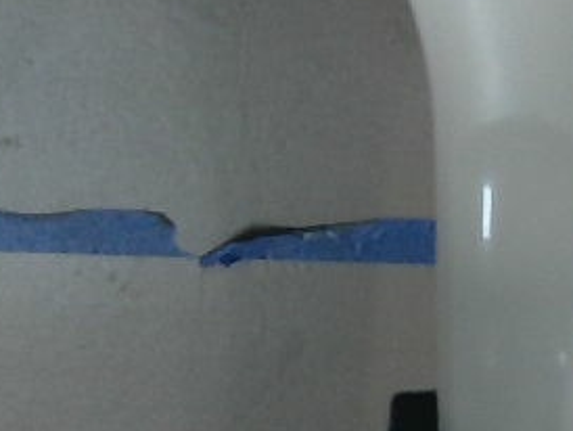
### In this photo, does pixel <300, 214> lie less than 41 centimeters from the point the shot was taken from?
Yes

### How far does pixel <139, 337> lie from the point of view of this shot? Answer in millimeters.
Approximately 210 millimeters

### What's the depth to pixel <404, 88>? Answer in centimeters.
Approximately 17.5 centimeters

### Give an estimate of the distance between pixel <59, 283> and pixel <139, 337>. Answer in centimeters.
Approximately 1.9 centimeters

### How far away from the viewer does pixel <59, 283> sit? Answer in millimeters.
Approximately 208 millimeters

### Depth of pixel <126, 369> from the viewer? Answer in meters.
Approximately 0.214 meters

